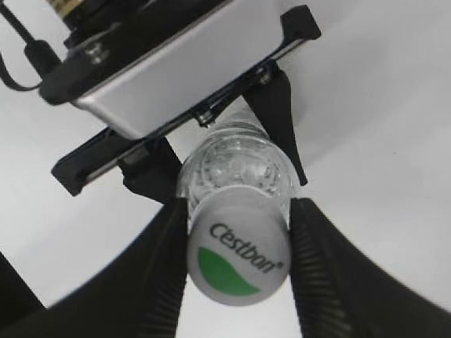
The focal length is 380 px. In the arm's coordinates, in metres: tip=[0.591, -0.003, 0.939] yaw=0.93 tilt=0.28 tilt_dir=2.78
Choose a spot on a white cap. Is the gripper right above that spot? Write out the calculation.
White cap: pixel (238, 259)
Spot straight below the gripper: (240, 227)
Error right in the image ≈ 0.000 m
Error up in the image ≈ -0.002 m
Image right, in the arm's axes = (cos(yaw), sin(yaw)) = (cos(0.93), sin(0.93)) = (0.598, 0.802)
Image up, in the arm's axes = (-sin(yaw), cos(yaw)) = (-0.802, 0.598)
Move = error right × image right + error up × image up = 0.000 × (0.598, 0.802) + (-0.002) × (-0.802, 0.598) = (0.002, -0.001) m
Goal = tip + move = (0.591, -0.003) + (0.002, -0.001) = (0.593, -0.004) m
Distance to move = √(0.002² + (-0.001)²) = 0.002 m
Lined up (within 0.02 m)? 0.002 < 0.02, so yes
